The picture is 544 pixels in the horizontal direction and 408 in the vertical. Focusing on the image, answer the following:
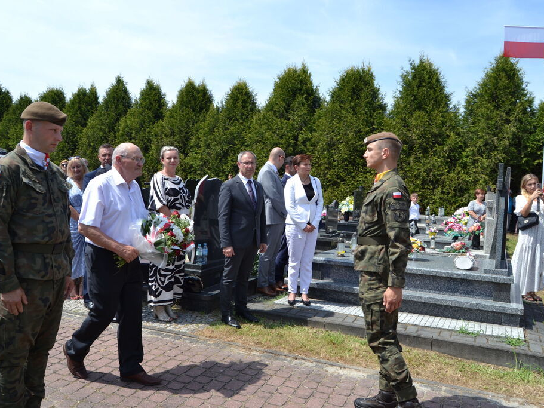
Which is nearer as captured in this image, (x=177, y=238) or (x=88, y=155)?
(x=177, y=238)

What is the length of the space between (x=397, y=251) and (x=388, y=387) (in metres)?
1.08

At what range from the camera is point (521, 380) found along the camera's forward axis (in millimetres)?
4158

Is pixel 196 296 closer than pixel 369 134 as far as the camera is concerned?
Yes

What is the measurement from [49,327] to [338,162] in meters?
15.5

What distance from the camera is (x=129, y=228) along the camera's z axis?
370 cm

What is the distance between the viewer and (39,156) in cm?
284

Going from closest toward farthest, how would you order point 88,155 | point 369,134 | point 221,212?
point 221,212
point 369,134
point 88,155

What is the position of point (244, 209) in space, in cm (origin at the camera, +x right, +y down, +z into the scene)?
(-34, 7, 548)

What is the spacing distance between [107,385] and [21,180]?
201 centimetres

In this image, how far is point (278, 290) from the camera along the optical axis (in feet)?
23.3

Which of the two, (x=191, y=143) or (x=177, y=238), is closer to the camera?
(x=177, y=238)

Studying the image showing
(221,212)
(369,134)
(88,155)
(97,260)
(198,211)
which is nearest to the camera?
(97,260)

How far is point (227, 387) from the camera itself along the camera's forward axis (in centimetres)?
381

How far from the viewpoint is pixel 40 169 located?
281 centimetres

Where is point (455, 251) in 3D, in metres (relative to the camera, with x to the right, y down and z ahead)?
(3.57, 0.93, 8.67)

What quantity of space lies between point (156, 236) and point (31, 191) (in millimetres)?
1271

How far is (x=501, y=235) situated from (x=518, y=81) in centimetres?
1538

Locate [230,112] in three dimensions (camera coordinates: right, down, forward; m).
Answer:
(-1.90, -4.14, 19.94)

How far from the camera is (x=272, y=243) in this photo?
680cm

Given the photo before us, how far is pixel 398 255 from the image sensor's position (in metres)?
3.18

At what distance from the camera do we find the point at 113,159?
12.5 ft

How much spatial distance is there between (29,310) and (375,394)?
109 inches
